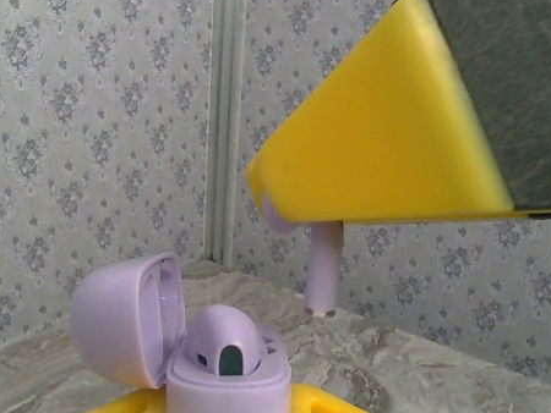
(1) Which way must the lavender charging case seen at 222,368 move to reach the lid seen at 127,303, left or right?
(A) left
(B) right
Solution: A
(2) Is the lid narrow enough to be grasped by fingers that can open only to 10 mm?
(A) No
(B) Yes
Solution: A
